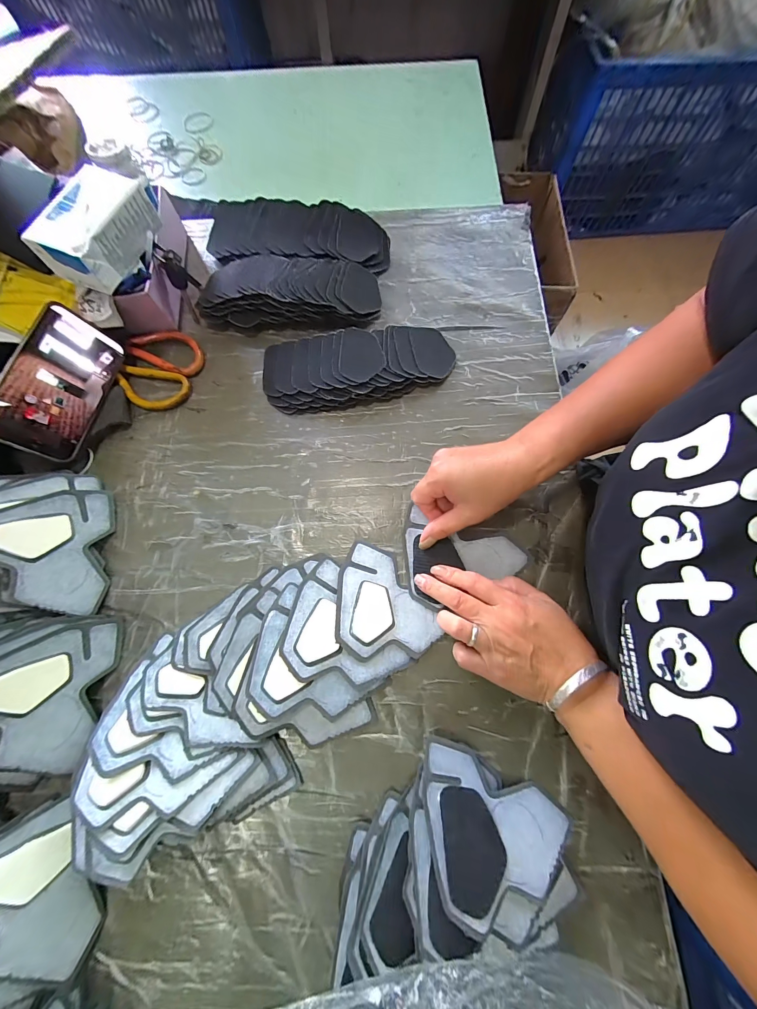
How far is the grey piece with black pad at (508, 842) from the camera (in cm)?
26.1
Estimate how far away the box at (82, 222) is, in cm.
34.3
